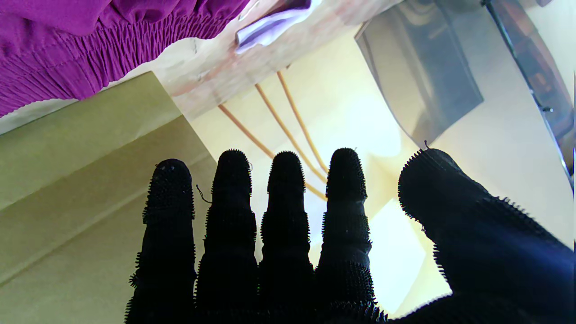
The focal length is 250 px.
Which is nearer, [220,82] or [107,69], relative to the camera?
[107,69]

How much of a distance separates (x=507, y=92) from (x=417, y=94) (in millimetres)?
386

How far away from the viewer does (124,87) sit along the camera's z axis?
24.6cm

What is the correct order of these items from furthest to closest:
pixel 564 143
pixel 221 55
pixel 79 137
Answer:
pixel 564 143
pixel 221 55
pixel 79 137

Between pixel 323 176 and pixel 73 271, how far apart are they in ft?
1.565

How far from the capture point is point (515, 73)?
0.837m

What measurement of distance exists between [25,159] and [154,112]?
0.110 meters

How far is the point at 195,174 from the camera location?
259mm

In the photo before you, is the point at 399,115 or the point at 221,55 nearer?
the point at 221,55

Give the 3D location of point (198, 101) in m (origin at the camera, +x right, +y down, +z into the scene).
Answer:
(-0.142, -0.106, 0.411)

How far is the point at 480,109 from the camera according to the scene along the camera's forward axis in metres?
0.800

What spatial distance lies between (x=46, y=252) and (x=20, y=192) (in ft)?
0.179

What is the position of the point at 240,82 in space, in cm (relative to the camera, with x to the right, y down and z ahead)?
(-8.2, -15.4, 46.1)

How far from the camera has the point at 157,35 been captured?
198mm

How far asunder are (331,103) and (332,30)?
16.3cm

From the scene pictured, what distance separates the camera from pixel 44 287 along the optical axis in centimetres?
19.2

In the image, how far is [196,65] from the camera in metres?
0.307

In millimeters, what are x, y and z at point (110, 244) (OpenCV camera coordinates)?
(-152, 70, 215)

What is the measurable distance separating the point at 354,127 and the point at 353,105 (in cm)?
5.9

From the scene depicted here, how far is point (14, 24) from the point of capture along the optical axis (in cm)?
12.8

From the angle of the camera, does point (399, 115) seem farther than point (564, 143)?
No

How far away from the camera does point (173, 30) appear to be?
0.206 meters

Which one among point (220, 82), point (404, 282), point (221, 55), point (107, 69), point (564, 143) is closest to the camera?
point (107, 69)
